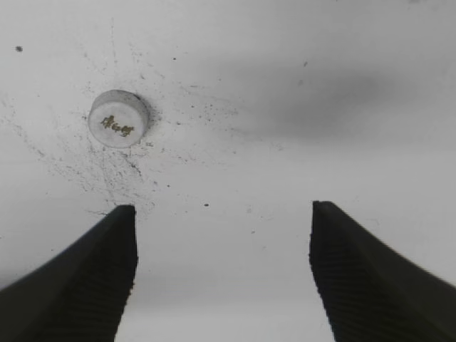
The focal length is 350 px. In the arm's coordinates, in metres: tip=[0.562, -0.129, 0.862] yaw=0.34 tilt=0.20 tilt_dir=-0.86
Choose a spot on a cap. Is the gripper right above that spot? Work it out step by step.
Cap: pixel (119, 121)
Going straight down, the gripper lands at: (211, 112)
Error right in the picture ~ -0.047 m
Error up in the picture ~ 0.003 m
Picture right, in the arm's axes = (cos(yaw), sin(yaw)) = (cos(0.34), sin(0.34)) = (0.943, 0.333)
Picture up, in the arm's axes = (-sin(yaw), cos(yaw)) = (-0.333, 0.943)
Move = error right * picture right + error up * picture up = -0.047 * (0.943, 0.333) + 0.003 * (-0.333, 0.943) = (-0.045, -0.013) m
New position = tip + move = (0.562, -0.129) + (-0.045, -0.013) = (0.517, -0.142) m
Length of the move = sqrt((-0.045)**2 + (-0.013)**2) = 0.047 m
Lined up (within 0.02 m)? 0.047 >= 0.02, so no
